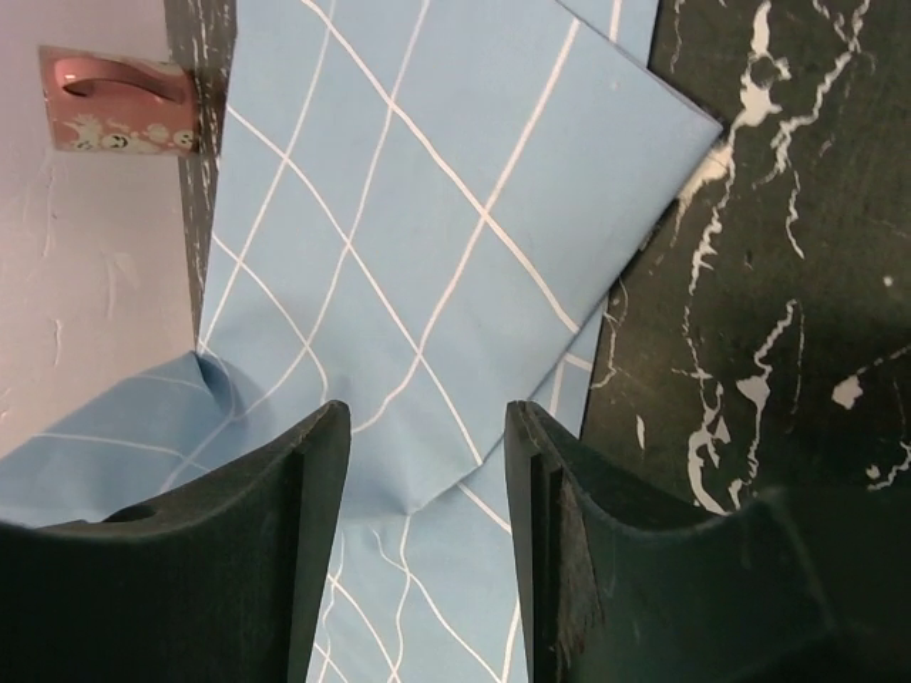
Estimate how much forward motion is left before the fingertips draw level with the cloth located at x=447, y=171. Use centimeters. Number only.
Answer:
12.0
